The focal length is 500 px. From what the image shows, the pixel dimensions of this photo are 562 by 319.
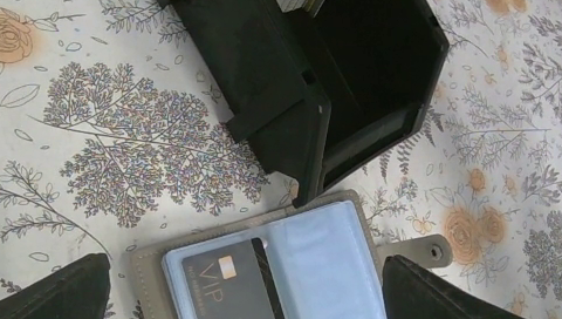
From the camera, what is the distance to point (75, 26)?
26.9 centimetres

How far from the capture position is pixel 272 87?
10.43 inches

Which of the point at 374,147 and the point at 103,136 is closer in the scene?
the point at 103,136

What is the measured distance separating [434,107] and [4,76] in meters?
0.31

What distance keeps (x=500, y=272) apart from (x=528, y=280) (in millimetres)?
36

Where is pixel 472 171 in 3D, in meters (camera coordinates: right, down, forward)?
(0.155, 0.011, 0.419)

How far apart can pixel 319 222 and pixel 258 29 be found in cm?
11.6

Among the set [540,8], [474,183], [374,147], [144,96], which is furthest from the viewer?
[540,8]

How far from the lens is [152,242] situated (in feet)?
0.84

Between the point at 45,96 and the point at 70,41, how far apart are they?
0.04 metres

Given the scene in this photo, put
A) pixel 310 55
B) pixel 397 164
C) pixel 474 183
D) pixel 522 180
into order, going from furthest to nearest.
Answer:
1. pixel 522 180
2. pixel 474 183
3. pixel 397 164
4. pixel 310 55

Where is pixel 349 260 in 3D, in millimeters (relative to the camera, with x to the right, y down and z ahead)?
(41, 62, 303)

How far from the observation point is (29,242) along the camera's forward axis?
223 mm

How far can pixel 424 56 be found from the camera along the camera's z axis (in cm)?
31.0

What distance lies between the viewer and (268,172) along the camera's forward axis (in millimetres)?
304

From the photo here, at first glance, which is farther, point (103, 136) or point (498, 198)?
point (498, 198)

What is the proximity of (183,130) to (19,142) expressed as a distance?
0.283 feet

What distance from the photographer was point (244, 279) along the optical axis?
261 millimetres

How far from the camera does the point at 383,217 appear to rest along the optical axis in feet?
1.15

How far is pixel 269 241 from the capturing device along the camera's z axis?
28.1cm

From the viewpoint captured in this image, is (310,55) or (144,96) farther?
(310,55)

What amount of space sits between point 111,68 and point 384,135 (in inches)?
6.43

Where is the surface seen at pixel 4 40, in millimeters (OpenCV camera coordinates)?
(-137, -59, 245)
